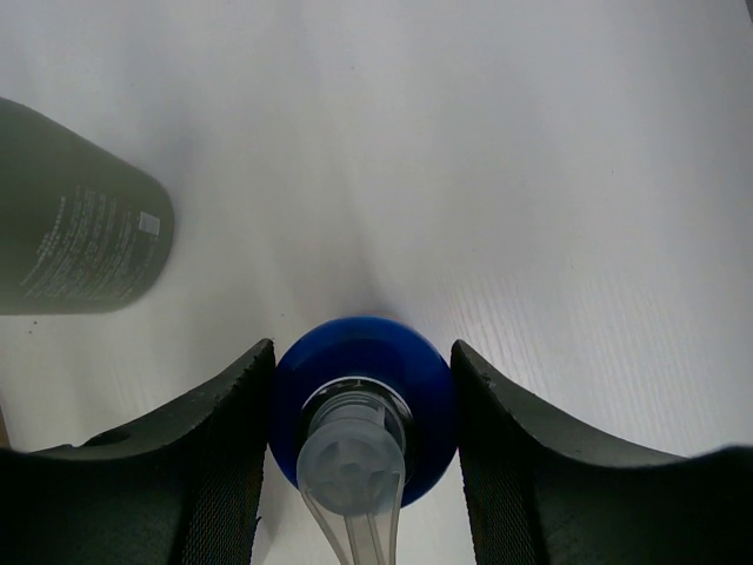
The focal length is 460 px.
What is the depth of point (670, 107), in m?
0.27
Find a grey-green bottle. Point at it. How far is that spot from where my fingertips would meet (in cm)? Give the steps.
Where the fingertips would meet: pixel (364, 349), depth: about 14.9 cm
Grey-green bottle: pixel (87, 220), depth: about 19.6 cm
Forward = object depth - fingertip depth = 19.6 - 14.9 = 4.7 cm
Right of the fingertips: about -12.0 cm
Down from the fingertips: about -4.8 cm
Distance = sqrt(forward^2 + right^2 + down^2) = sqrt(4.7^2 + (-12.0)^2 + (-4.8)^2) = 13.8 cm
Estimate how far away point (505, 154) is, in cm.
27.0
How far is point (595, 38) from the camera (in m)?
0.27
